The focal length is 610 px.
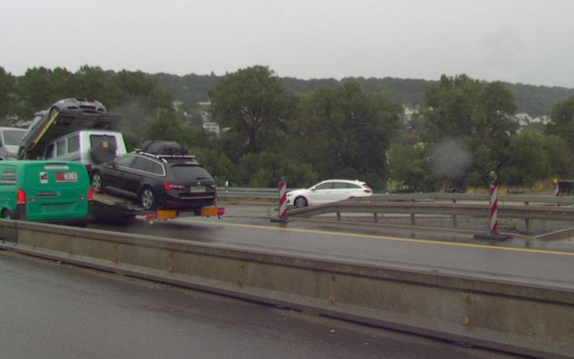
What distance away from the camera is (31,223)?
1160 centimetres

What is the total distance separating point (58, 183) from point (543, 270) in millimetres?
10731

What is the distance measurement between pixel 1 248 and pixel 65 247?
2.63 m

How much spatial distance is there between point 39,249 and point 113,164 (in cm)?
832

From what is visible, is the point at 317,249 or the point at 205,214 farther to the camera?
the point at 205,214

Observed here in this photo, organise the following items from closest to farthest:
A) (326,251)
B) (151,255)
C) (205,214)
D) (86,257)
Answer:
(151,255)
(86,257)
(326,251)
(205,214)

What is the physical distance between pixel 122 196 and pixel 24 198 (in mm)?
4266

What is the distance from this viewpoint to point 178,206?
16085mm

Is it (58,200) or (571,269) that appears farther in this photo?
(58,200)

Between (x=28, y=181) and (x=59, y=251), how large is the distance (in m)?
4.14

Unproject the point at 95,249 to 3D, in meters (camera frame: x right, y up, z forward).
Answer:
(-2.98, -1.06, 9.78)

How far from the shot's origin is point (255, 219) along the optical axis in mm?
20107

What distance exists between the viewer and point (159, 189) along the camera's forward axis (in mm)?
16495

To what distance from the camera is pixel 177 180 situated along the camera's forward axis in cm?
1595

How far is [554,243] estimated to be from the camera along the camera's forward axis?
41.3 ft

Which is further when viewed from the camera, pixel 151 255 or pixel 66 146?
pixel 66 146

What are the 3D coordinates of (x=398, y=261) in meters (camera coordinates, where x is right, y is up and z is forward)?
(1.96, -1.39, 10.46)

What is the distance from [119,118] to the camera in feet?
69.2

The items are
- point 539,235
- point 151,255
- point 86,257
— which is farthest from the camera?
point 539,235

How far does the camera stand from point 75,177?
14.8 m

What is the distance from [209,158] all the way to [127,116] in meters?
5.28

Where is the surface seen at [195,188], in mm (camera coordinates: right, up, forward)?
(-2343, -210, 15834)

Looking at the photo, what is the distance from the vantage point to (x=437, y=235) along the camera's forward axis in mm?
14388
